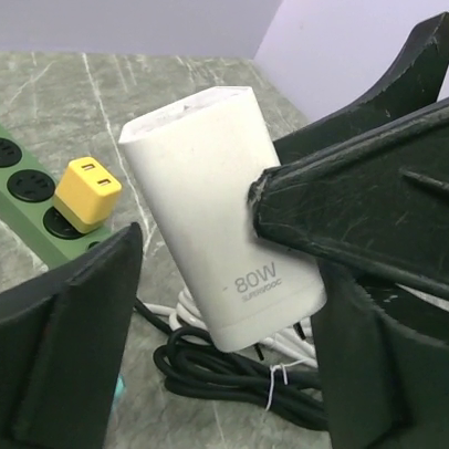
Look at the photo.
Question: If a robot asked for the rightmost of the charger and the yellow adapter picked the charger, did it make a mistake?
Answer: no

Question: Is nudging the yellow adapter to the right in the camera frame the way to close the gap between it and the gripper?
Answer: yes

Question: If they were matching objects, which would take up fewer pixels in this wrist-camera shot, the charger or the yellow adapter?
Answer: the yellow adapter

Question: If the two were slid sideways, each keeping its distance from the camera, until they overlapped in the picture, which of the charger or the yellow adapter would be partly hidden?
Answer: the yellow adapter

